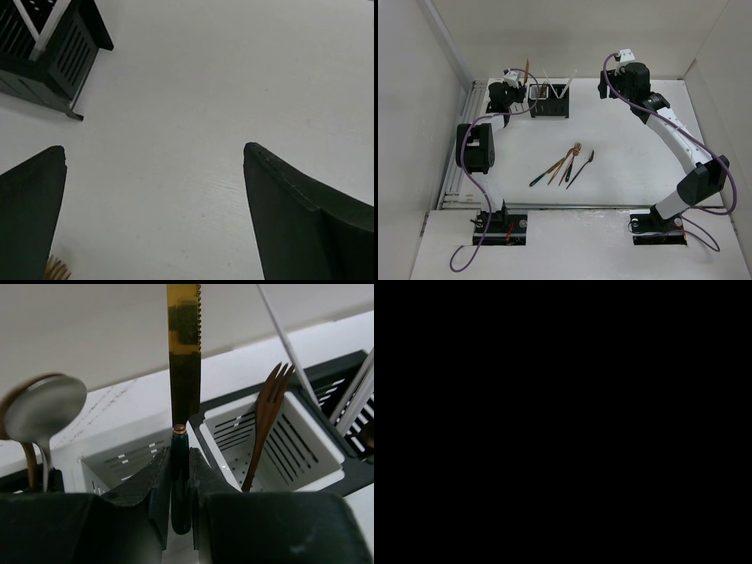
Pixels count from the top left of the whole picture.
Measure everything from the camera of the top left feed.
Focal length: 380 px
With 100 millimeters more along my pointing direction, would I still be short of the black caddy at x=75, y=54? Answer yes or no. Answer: yes
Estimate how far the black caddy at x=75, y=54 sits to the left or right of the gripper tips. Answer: Something like 94 millimeters to the left.
